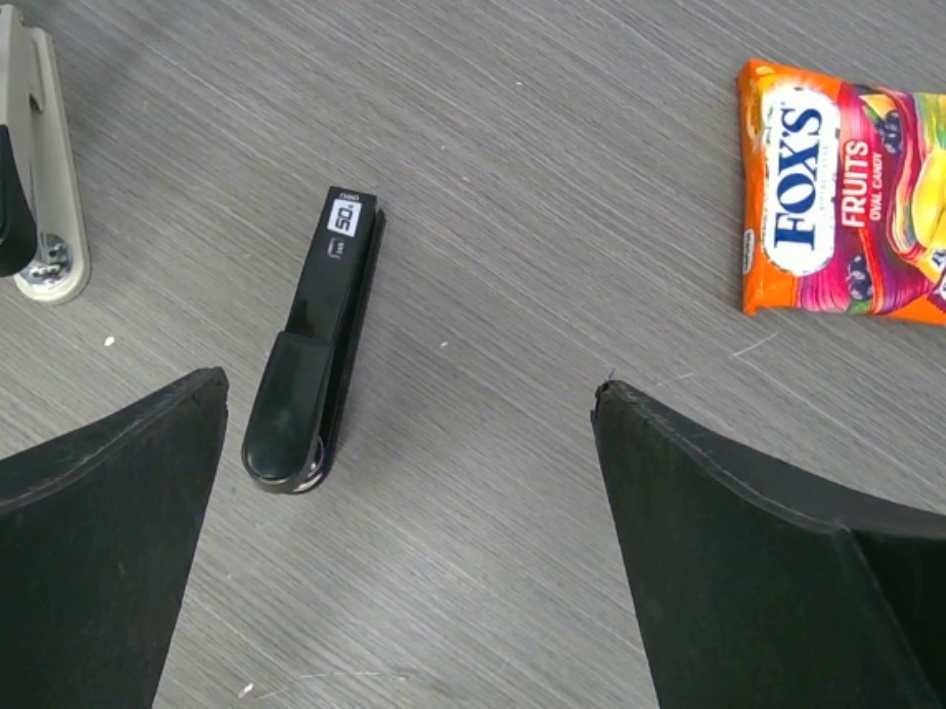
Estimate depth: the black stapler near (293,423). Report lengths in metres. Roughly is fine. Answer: 0.27
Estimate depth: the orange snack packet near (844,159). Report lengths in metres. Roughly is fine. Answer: 0.33
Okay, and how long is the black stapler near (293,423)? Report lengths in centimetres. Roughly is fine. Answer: 14
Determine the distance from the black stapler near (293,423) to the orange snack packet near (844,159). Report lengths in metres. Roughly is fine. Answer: 0.30
